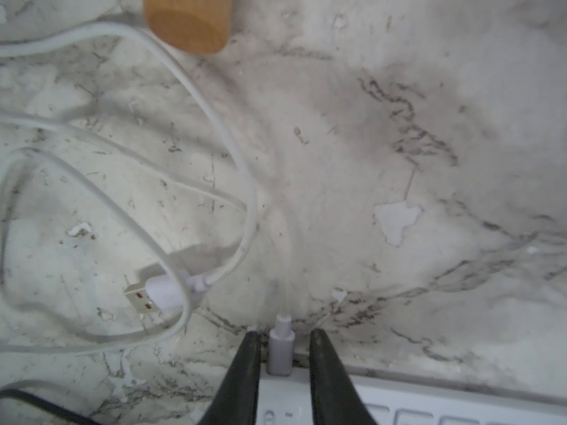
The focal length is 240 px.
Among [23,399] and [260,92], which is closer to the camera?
[260,92]

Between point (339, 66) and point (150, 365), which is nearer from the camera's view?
point (339, 66)

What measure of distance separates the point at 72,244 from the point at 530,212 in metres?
0.176

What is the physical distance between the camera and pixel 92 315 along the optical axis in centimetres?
10.5

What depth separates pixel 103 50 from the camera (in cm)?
8.5

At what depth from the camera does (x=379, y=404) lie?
9.2 centimetres

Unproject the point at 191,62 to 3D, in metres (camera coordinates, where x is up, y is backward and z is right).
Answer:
(0.049, -0.083, -0.033)

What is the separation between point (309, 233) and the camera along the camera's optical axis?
90 millimetres

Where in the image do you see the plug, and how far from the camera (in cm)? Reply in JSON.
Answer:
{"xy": [280, 349], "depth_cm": 9.4}

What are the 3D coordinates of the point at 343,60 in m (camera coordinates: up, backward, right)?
(0.047, -0.079, 0.020)

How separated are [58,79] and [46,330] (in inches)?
4.08

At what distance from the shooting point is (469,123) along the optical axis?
0.080 meters

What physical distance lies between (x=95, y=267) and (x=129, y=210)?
0.099 feet

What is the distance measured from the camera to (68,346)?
109 mm

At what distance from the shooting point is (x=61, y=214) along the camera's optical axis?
9.7 cm

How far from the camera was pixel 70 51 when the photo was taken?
86 millimetres

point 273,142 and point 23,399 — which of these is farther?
point 23,399

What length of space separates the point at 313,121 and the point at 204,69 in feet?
0.139
